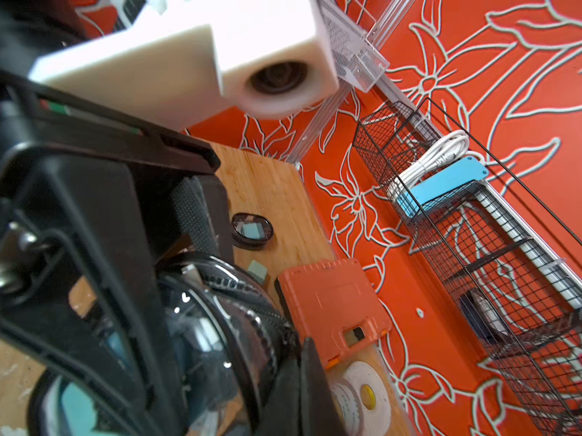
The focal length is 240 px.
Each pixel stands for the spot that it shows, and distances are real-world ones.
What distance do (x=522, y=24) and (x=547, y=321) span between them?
501mm

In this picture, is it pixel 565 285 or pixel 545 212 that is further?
pixel 545 212

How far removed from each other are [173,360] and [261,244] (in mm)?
495

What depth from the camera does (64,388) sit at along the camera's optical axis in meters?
0.093

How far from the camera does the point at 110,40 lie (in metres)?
0.071

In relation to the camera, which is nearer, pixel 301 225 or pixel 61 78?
pixel 61 78

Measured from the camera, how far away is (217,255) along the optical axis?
103mm

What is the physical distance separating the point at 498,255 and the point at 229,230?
1.518 feet

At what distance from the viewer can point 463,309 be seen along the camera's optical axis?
378mm

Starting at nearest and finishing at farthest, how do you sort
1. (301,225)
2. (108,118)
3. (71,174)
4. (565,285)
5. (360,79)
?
(71,174) < (108,118) < (565,285) < (360,79) < (301,225)

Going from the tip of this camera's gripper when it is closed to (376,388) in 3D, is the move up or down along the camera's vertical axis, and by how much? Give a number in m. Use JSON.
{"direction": "down", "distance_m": 0.292}

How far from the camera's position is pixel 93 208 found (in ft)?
0.223

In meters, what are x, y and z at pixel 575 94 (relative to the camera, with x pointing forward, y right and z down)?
(0.377, 0.467, -0.189)

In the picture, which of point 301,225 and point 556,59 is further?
point 301,225

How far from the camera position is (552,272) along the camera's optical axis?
0.367 m

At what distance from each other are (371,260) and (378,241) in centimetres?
5.4

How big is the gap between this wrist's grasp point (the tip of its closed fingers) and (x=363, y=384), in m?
0.520

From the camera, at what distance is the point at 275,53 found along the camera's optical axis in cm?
6.1

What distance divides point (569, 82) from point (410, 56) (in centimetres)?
32.7

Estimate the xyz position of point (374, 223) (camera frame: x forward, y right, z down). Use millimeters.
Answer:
(672, 233, 15)

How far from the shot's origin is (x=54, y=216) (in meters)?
0.071

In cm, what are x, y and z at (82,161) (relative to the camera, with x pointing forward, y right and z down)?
(7.0, -5.8, -1.5)

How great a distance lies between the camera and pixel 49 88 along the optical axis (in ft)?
0.246

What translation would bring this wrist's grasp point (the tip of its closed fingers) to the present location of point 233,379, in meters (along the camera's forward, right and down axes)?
(-0.019, -0.022, -0.002)

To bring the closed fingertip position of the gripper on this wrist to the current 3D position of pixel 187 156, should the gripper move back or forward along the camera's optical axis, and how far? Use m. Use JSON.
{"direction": "forward", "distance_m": 0.019}

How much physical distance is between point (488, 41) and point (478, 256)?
0.411 meters

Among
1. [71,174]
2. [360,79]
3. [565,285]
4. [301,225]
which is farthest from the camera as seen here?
[301,225]
